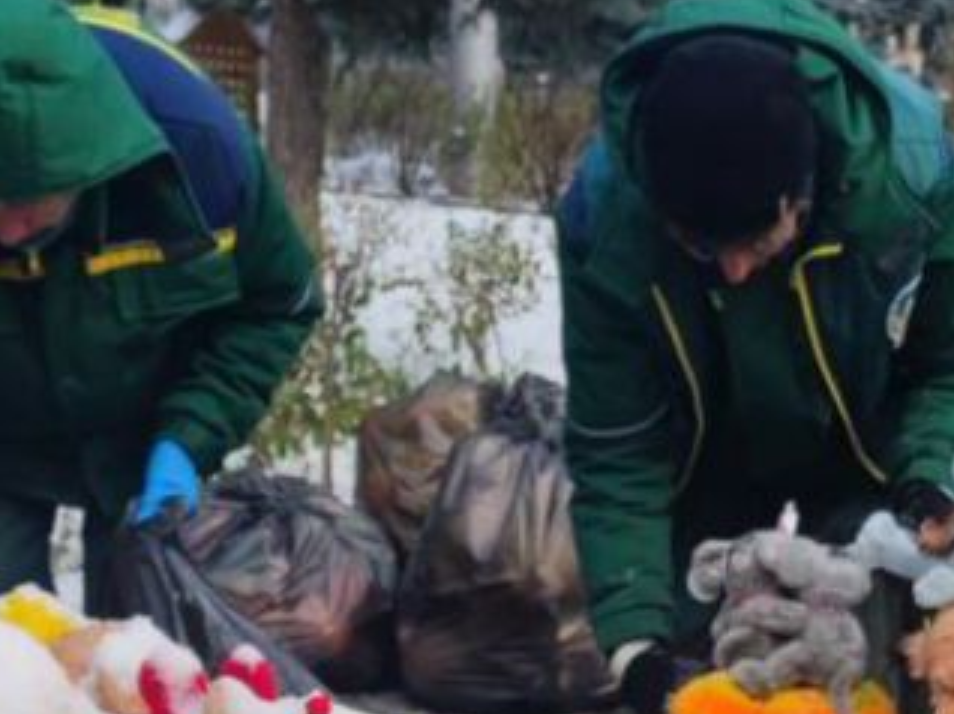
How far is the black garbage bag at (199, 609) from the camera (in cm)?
318.2
